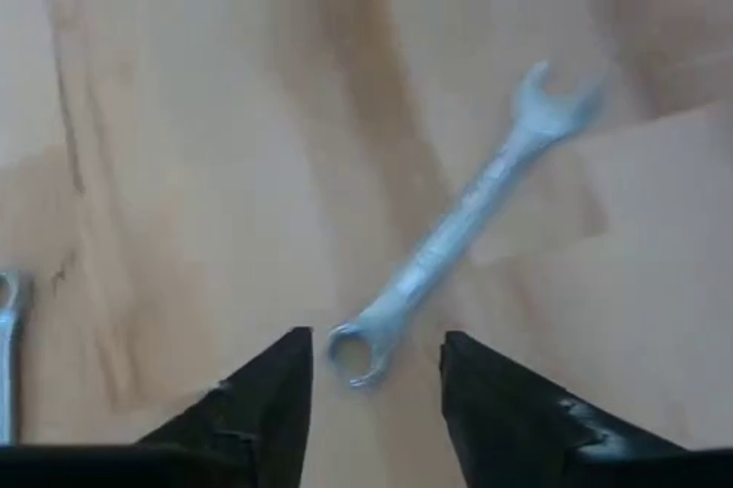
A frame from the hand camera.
What lateral offset separates the silver wrench near [454, 230] from the gripper's fingertips (centimeters)? A rough figure will do.
Answer:
3 cm to the right
Determine the axial distance between the fingertips and the silver wrench near [454, 230]. Answer in centimeters. A rough figure will do.
Answer:
5 cm
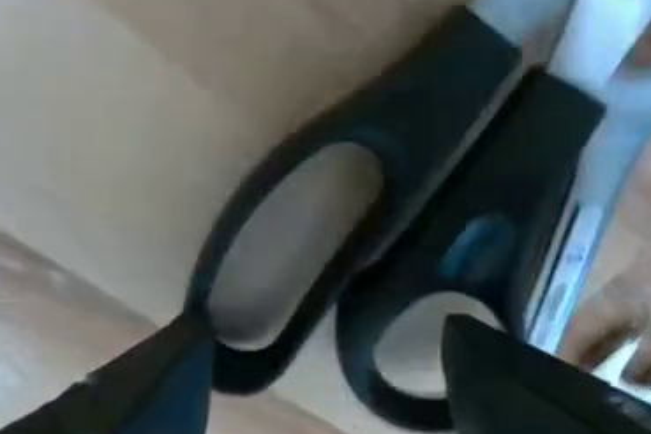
What lateral offset separates the silver wrench near [613, 124] from the gripper's fingertips (centimeters)? A rough figure will do.
Answer:
5 cm to the right
